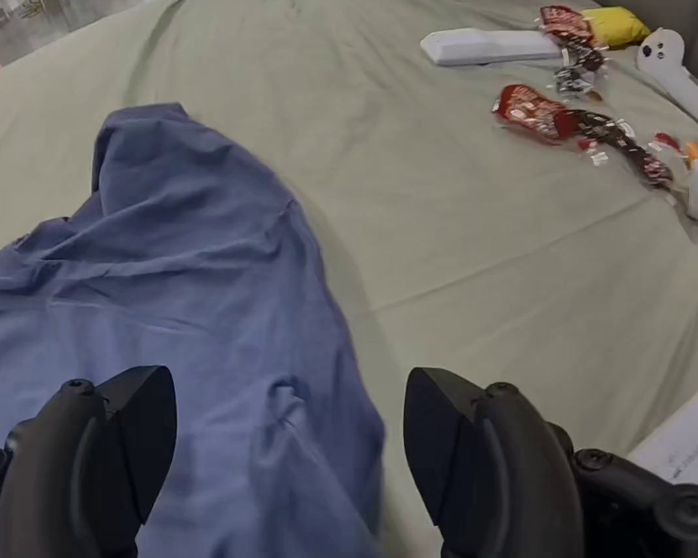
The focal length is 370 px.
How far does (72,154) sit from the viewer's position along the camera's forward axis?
0.937 ft

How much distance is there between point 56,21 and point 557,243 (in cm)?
446.5

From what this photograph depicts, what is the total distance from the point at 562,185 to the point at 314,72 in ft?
0.789

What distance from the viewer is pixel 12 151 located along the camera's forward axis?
0.996 feet

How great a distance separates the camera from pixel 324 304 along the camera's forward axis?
19.2cm

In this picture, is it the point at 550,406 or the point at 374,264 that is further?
the point at 374,264

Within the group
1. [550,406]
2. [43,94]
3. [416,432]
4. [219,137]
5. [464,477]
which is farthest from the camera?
[43,94]

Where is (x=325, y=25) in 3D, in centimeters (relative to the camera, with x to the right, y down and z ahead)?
(-1.8, -29.2, 36.8)

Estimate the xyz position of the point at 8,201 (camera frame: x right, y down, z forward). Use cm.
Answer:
(-33.6, -6.4, 26.0)

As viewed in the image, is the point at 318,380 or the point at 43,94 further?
the point at 43,94

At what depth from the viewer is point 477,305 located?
7.87 inches

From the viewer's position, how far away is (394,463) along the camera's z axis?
0.540 feet

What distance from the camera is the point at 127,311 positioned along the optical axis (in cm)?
19.6

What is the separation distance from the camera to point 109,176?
0.222 m

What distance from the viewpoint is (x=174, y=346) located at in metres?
0.191

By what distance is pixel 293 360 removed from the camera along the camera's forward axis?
181mm

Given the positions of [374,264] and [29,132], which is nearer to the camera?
[374,264]

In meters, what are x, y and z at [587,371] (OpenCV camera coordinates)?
(0.130, 0.054, 0.177)

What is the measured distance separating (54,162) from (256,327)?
0.294 metres

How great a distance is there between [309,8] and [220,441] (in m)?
0.487

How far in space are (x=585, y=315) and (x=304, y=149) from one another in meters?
0.220

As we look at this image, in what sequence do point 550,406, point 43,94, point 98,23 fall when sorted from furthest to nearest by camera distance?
1. point 98,23
2. point 43,94
3. point 550,406

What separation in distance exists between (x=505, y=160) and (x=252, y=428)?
23.4cm
